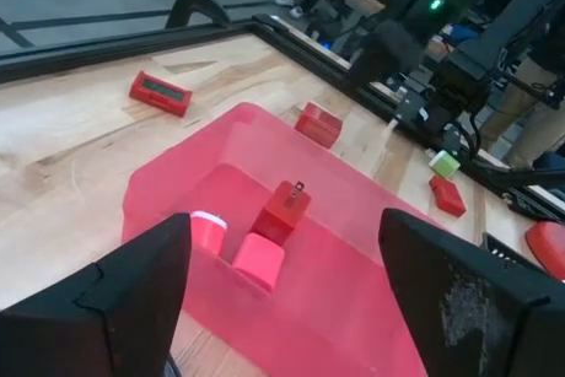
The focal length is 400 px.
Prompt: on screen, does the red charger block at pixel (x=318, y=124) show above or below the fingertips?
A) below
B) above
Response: B)

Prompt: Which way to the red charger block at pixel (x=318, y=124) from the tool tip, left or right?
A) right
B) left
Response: A)

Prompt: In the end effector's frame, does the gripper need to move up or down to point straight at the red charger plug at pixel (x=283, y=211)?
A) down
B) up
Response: A)

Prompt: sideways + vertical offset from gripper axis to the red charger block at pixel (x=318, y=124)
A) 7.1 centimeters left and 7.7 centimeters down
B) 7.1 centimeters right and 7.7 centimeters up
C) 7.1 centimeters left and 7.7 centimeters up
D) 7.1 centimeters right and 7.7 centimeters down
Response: D)

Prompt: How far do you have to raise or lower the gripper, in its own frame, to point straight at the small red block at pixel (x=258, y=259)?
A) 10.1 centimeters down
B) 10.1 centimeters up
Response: A)

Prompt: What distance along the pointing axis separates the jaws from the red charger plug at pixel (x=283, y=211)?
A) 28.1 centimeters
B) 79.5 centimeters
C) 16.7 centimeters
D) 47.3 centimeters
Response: C)

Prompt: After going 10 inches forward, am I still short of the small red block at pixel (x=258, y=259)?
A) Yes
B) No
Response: B)

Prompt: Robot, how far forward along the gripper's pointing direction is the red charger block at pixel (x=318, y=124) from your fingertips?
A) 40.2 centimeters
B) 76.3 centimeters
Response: A)

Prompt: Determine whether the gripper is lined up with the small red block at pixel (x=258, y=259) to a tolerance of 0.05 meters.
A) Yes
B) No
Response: B)

